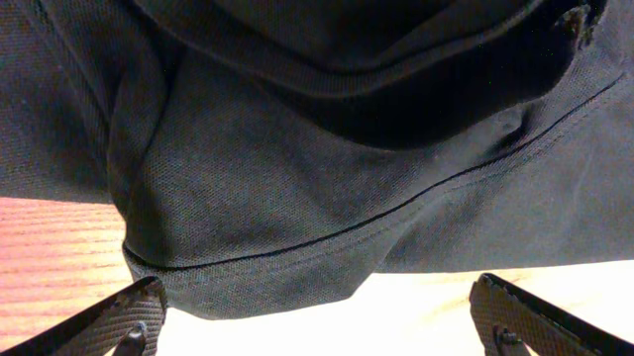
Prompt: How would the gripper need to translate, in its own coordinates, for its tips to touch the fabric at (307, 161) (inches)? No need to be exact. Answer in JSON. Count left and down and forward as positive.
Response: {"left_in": 0, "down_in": -1, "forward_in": 2}

